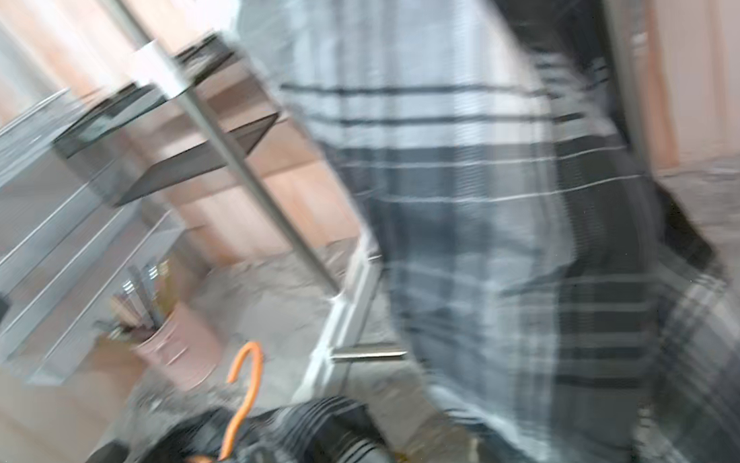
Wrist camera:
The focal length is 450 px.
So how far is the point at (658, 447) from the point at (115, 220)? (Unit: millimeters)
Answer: 856 millimeters
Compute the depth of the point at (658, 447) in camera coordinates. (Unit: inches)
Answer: 12.7 inches
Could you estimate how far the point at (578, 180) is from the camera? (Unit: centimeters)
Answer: 15.1 centimeters
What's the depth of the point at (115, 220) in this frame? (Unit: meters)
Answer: 0.831 meters
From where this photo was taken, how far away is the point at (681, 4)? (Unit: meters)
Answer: 0.439 meters
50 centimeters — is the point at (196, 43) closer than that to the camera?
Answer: nope
